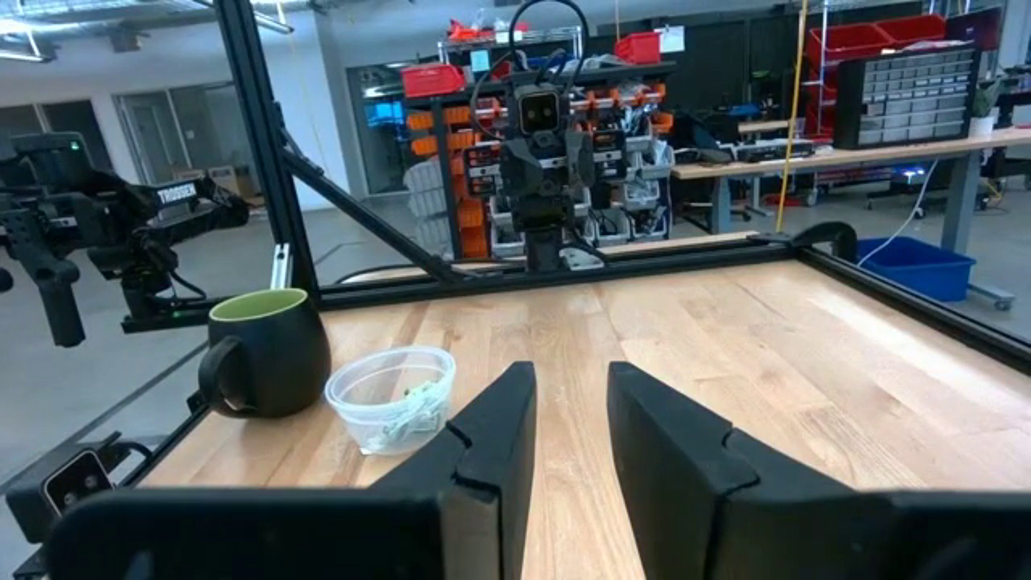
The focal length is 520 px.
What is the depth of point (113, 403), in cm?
242.6
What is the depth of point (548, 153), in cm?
58.7
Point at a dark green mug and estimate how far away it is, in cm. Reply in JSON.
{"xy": [263, 372], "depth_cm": 44.6}
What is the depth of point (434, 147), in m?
2.610
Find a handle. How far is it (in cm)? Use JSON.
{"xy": [223, 376], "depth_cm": 42.3}
